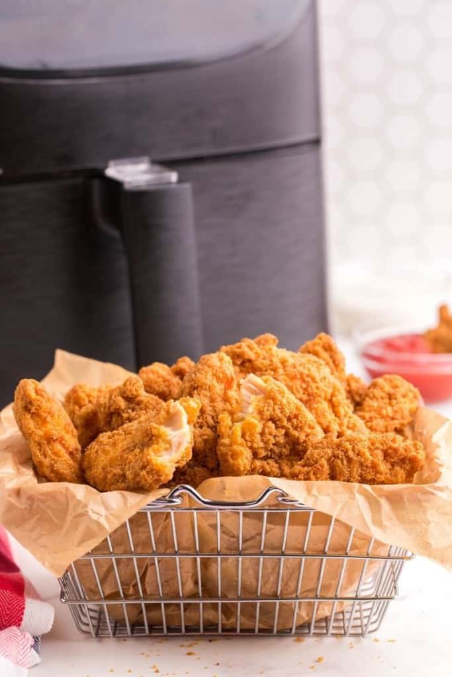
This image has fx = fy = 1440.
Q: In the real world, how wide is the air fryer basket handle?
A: 0.052 m
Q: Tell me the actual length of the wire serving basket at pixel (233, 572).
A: 0.193 m
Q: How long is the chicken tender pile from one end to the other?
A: 0.226 m
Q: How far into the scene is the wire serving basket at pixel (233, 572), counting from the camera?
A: 0.812 m
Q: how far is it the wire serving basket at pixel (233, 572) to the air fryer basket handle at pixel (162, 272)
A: 0.354 m
